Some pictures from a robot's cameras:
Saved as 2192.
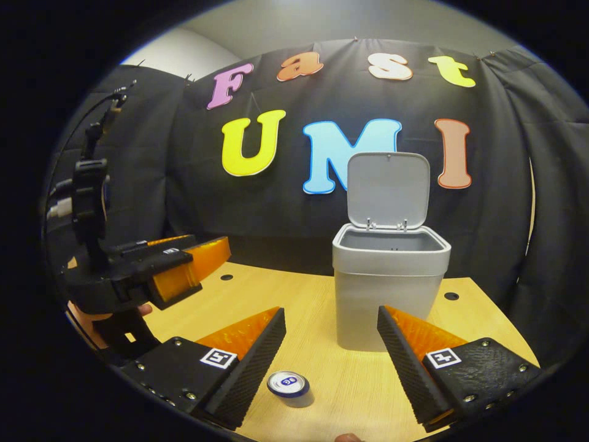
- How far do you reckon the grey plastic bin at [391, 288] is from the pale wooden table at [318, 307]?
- 30 centimeters
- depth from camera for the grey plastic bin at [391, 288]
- 25 centimeters
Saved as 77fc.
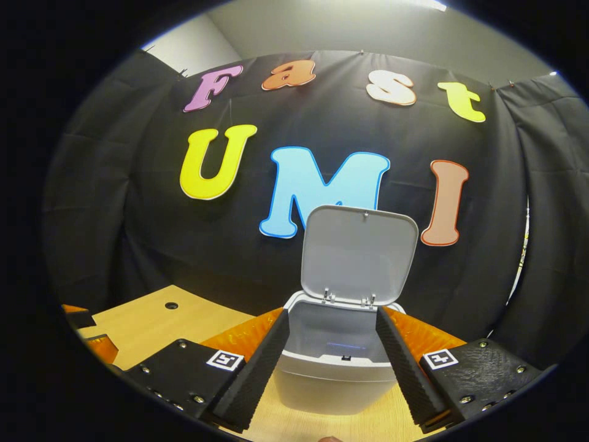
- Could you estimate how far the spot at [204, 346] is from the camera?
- 7 centimeters
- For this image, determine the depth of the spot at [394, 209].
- 48 centimeters
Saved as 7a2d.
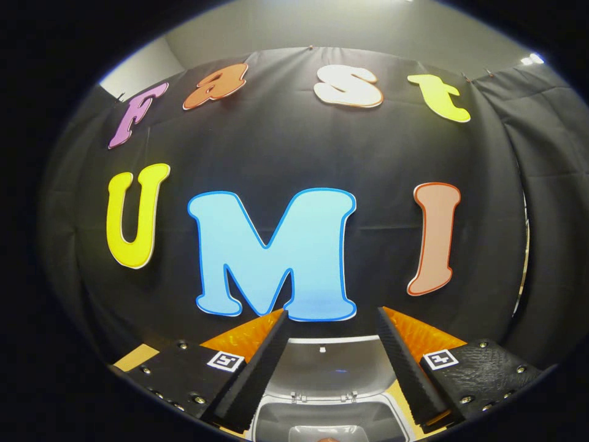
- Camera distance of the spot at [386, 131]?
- 36 centimeters
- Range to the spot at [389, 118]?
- 36 centimeters
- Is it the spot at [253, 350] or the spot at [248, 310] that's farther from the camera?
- The spot at [248, 310]
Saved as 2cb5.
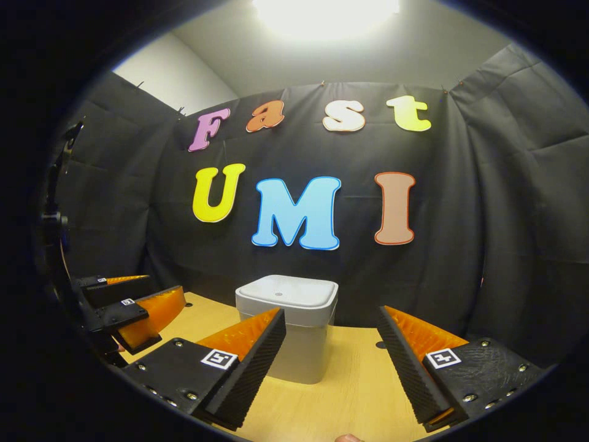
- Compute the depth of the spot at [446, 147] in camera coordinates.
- 55 centimeters
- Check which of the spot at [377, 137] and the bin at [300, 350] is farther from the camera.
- The spot at [377, 137]
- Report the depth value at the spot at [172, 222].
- 94 centimeters
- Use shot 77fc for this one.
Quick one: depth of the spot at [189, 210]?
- 65 centimeters
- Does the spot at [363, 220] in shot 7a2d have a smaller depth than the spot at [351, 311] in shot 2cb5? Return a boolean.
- True
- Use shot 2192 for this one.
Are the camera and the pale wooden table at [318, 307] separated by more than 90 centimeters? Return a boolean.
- False
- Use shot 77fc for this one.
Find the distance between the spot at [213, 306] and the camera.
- 66 centimeters
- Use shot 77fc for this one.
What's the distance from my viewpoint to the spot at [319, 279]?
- 33 centimeters
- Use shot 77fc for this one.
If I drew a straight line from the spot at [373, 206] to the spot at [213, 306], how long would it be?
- 71 centimeters
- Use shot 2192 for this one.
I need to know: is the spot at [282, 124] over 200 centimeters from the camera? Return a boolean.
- False
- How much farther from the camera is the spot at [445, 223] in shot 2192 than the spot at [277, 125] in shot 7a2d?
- 16 centimeters
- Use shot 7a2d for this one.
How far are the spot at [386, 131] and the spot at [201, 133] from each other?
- 44 centimeters
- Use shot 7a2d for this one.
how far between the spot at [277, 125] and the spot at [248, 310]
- 45 centimeters
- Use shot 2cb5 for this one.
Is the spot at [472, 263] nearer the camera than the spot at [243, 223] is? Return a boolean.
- True
